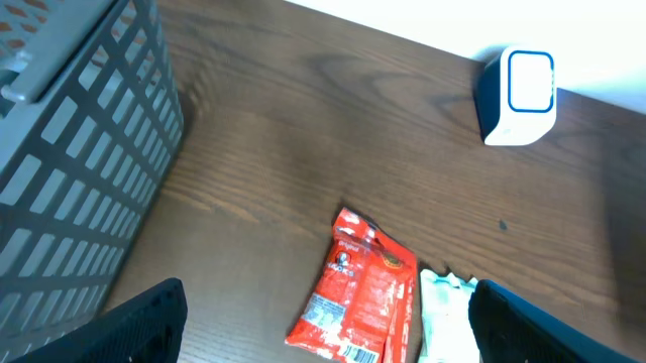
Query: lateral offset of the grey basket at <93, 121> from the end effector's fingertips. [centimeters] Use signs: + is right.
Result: -14.3
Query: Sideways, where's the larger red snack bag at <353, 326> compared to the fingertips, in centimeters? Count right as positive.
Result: 3.2
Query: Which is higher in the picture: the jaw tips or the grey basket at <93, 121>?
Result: the grey basket at <93, 121>
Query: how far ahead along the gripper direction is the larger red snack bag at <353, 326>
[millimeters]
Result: 184
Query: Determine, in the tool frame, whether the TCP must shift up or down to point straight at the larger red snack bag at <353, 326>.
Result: down
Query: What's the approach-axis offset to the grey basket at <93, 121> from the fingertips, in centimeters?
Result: 12.6
